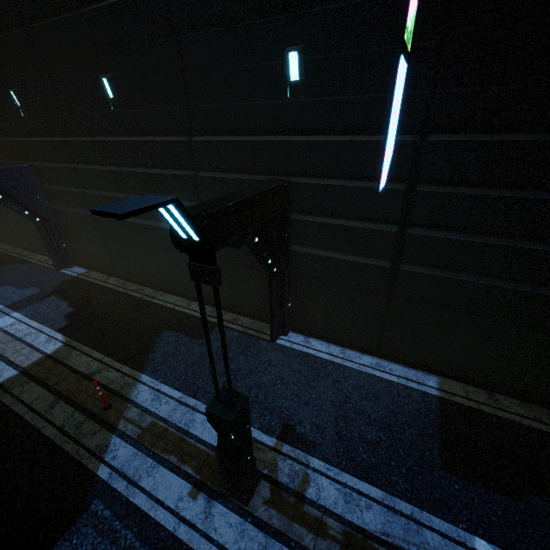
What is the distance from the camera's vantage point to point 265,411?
676 cm

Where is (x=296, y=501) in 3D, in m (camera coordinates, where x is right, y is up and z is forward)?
(0.41, -4.20, 5.11)

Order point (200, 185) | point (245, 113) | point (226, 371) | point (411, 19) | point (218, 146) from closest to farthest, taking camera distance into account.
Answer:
point (226, 371), point (411, 19), point (245, 113), point (218, 146), point (200, 185)

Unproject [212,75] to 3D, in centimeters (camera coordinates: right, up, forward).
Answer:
(-157, 503, 693)

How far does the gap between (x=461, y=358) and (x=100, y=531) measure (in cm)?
863

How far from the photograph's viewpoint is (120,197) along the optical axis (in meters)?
10.2

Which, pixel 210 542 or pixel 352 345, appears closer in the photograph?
pixel 210 542

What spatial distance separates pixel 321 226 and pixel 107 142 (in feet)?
25.8

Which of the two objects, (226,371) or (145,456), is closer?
(226,371)

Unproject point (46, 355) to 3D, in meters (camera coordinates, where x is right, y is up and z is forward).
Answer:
(-7.17, -2.52, 8.64)

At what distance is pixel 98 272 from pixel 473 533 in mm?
15588

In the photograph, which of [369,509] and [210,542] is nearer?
[210,542]

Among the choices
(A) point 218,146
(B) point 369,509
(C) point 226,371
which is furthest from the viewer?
(A) point 218,146

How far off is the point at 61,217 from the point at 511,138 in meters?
16.1

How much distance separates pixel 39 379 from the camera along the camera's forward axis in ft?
25.6

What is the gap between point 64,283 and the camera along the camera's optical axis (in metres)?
12.7

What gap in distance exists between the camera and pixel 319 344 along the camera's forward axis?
28.8 ft

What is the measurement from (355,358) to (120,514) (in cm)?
639

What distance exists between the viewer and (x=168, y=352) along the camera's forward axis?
8.59 m

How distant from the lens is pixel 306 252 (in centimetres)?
770

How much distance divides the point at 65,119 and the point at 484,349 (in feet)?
50.0

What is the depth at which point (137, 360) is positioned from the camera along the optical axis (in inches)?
328

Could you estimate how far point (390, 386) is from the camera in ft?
24.0
